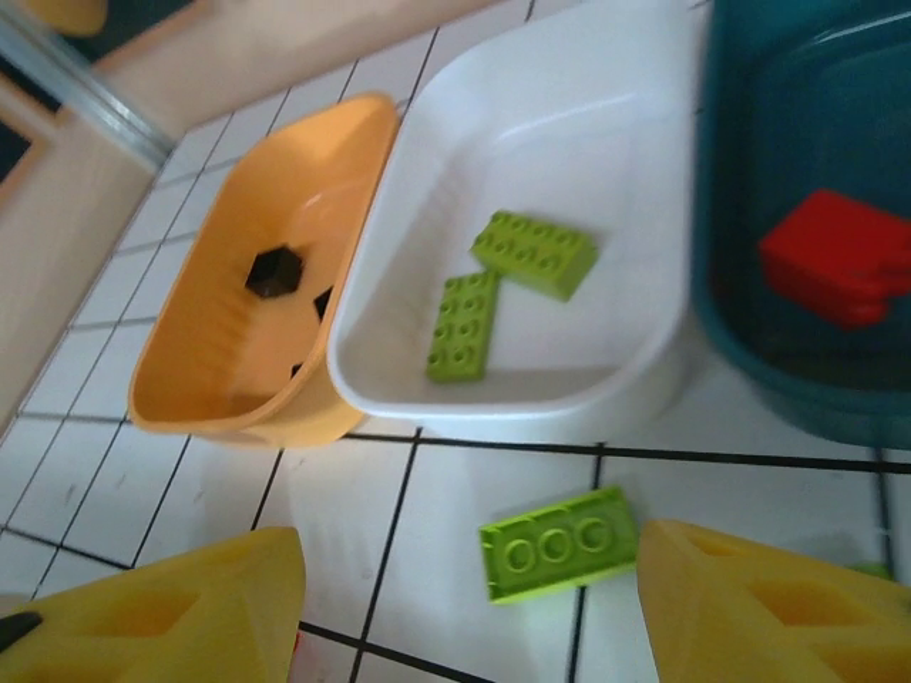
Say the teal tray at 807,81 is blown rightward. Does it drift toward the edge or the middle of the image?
the edge
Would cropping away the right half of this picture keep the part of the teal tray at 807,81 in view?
no
